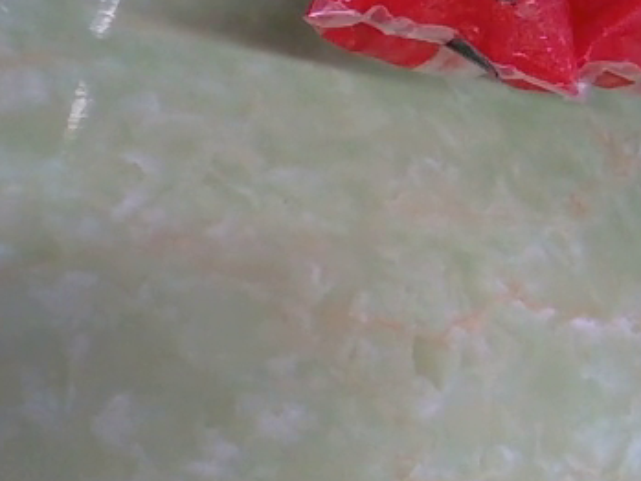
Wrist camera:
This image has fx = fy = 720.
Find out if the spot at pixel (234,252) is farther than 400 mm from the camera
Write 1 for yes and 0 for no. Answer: 0
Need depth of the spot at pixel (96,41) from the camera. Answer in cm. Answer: approximately 25.0 cm
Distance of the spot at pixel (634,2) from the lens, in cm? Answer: approximately 23.3 cm
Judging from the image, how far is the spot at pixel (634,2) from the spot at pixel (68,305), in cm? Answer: approximately 19.8 cm
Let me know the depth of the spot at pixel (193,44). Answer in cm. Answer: approximately 26.7 cm
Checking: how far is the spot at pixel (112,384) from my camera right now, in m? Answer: approximately 0.204 m
